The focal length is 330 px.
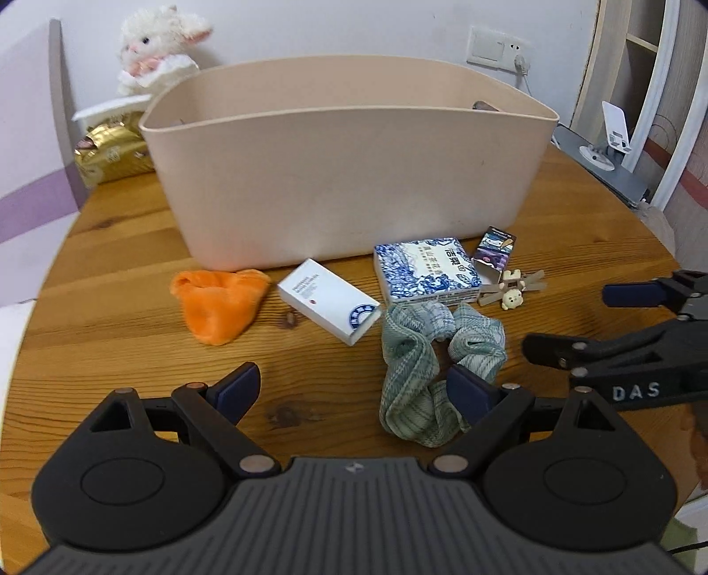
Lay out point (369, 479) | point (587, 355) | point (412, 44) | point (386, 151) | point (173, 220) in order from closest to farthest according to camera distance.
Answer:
point (369, 479), point (587, 355), point (386, 151), point (173, 220), point (412, 44)

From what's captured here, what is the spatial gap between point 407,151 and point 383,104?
21.0 centimetres

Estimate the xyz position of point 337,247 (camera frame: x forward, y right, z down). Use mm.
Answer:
(222, -13, -28)

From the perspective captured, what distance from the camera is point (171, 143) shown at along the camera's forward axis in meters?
0.137

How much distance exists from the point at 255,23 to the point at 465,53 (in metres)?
0.421

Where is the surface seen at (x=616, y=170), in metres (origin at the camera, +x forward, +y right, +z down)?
(0.555, 0.607, -0.277)

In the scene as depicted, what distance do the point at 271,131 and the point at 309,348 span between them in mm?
124

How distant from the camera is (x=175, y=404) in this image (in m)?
0.084

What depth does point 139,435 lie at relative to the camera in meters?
0.061

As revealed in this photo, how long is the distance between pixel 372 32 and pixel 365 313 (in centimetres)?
56.0

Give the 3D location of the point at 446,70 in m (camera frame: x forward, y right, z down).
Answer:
(0.305, 0.102, -0.248)

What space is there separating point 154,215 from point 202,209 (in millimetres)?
160

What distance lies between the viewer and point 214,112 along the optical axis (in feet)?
0.924

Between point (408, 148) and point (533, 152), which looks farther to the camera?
point (533, 152)

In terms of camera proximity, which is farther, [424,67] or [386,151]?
[424,67]

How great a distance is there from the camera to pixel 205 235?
19.0 cm

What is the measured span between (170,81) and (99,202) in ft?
0.643

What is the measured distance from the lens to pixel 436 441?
148 mm

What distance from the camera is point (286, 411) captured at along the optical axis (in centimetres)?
16.8

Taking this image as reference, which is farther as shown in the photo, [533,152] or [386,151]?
[533,152]

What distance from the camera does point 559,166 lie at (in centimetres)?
41.6

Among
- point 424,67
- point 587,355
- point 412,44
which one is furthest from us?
point 412,44

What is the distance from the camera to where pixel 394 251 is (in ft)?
0.725
